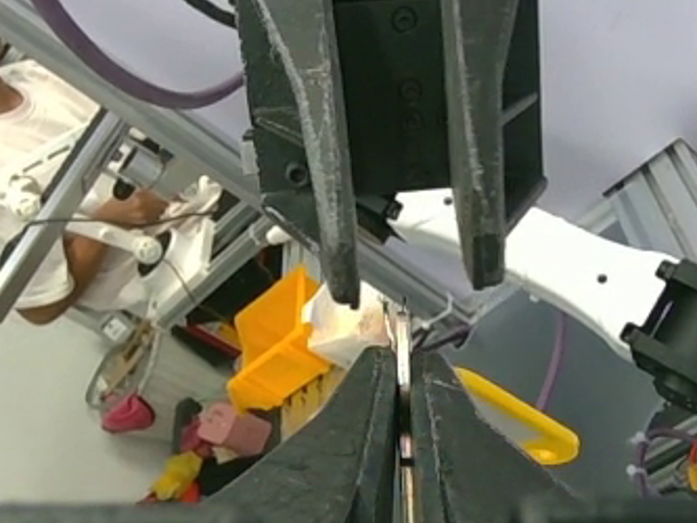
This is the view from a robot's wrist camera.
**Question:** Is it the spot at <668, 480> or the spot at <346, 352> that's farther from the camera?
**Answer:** spot at <346, 352>

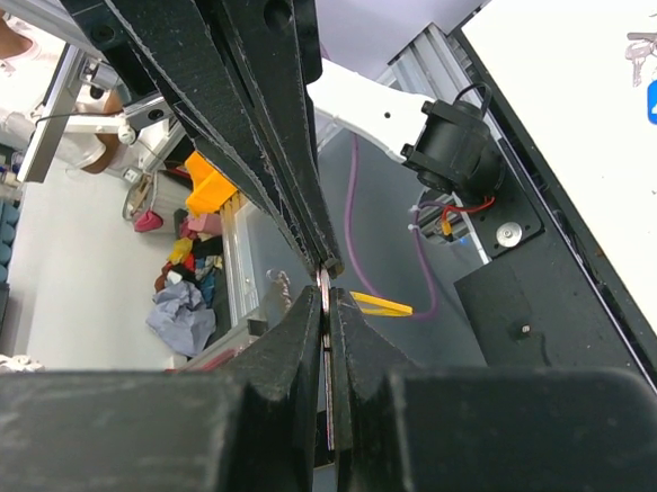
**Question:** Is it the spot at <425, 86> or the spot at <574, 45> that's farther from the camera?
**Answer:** spot at <425, 86>

